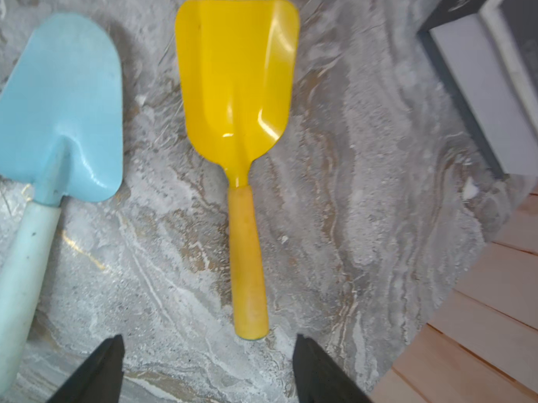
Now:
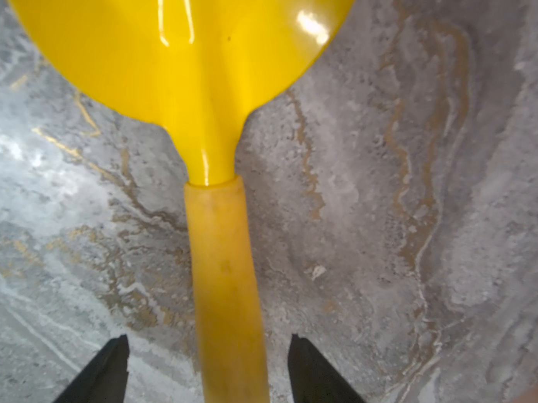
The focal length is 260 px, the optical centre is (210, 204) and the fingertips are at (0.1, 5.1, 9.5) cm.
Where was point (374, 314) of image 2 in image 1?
[316, 268]
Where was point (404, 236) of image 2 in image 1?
[322, 220]
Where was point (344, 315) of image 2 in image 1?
[300, 268]
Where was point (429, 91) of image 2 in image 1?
[320, 154]
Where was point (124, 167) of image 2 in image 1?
[200, 182]
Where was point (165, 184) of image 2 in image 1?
[216, 190]
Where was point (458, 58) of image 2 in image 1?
[328, 142]
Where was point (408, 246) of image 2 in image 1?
[325, 226]
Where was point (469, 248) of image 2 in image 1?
[354, 228]
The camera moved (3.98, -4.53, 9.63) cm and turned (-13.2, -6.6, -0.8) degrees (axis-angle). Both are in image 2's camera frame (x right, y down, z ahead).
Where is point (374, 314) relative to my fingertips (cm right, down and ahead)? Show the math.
In image 1: (316, 268)
Lens distortion: small
Without the rotation = (316, 268) rotated by (13.2, 6.6, 0.8) degrees = (348, 210)
Disparity in y = 210 − 314 = -104 px
Pixels from centre = 210 − 204 = 6 px
Depth = (focal length × move down − pixels from centre × move ahead) / disparity = (260 × (-4.53) − 6 × 9.63) / (-104) = (-1177.8 − 57.78) / (-104) = -1235.58 / (-104) = 11.9 cm
Right of the camera ≈ 7.6 cm
Down from the camera ≈ 4.8 cm
Offset = (right, down, depth) − fingertips = (7.6, 4.8, 11.9) − (0.1, 5.1, 9.5) = (7.5, -0.3, 2.4) cm
Between the fingers? no
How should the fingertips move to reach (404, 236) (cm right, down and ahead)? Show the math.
In image 1: (322, 220)
Lens distortion: small
Without the rotation = (322, 220) rotated by (13.2, 6.6, 0.8) degrees = (361, 161)
Disparity in y = 161 − 236 = -75 px
Pixels from centre = 161 − 204 = -43 px
Depth = (focal length × move down − pixels from centre × move ahead) / disparity = (260 × (-4.53) − (-43) × 9.63) / (-75) = (-1177.8 − (-414.09)) / (-75) = -763.71 / (-75) = 10.2 cm
Right of the camera = (x − centre x) × depth / focal length = (404 − 210) × 10.2 / 260 = 7.6 cm
Down from the camera = (y − centre y) × depth / focal length = (236 − 204) × 10.2 / 260 = 1.3 cm
Offset = (right, down, depth) − fingertips = (7.6, 1.3, 10.2) − (0.1, 5.1, 9.5) = (7.5, -3.8, 0.7) cm
Between the fingers? no
